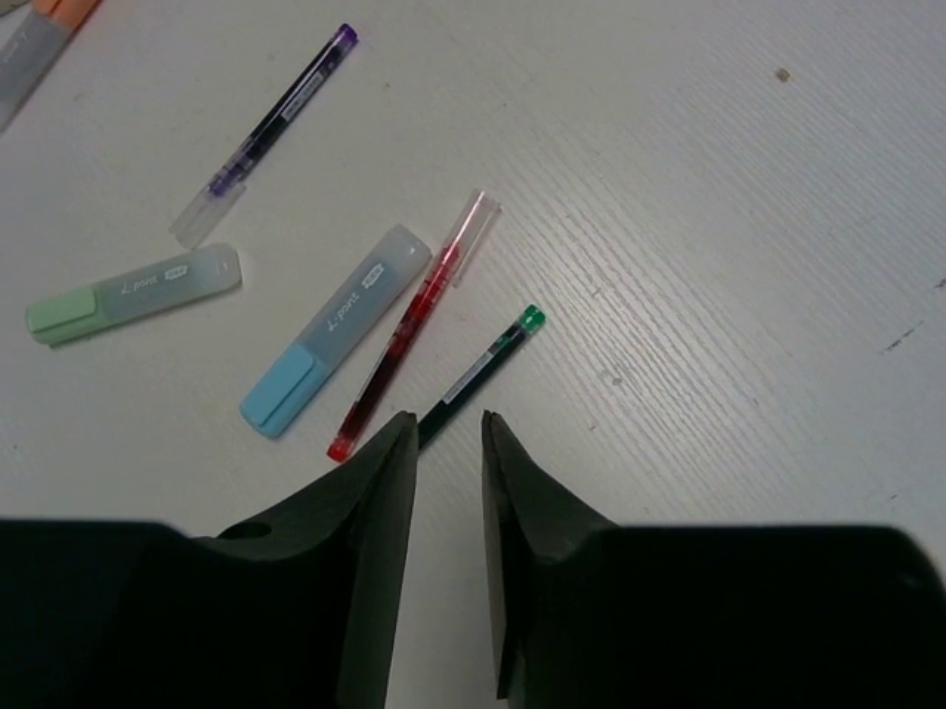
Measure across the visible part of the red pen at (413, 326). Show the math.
Actual size ≈ 14.2 cm
Edge pixels: (335, 460), (489, 198)
Apparent size = √((489 - 335)² + (460 - 198)²) = 304 px
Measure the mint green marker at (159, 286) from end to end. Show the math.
Actual size ≈ 11.7 cm
Edge pixels: (28, 329), (239, 261)
Apparent size = √((239 - 28)² + (329 - 261)²) = 222 px
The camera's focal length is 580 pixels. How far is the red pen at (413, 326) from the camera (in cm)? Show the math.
Depth = focal length × actual size / apparent size = 580 × 14.2 / 304 = 27.1 cm
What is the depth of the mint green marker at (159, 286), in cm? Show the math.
Depth = focal length × actual size / apparent size = 580 × 11.7 / 222 = 30.6 cm
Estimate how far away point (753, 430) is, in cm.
24.0
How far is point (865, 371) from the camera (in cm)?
23.6
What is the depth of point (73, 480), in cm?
29.7
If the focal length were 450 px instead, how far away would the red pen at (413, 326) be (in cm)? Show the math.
Depth = focal length × actual size / apparent size = 450 × 14.2 / 304 = 21.0 cm
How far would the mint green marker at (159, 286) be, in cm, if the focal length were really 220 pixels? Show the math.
Depth = focal length × actual size / apparent size = 220 × 11.7 / 222 = 11.6 cm
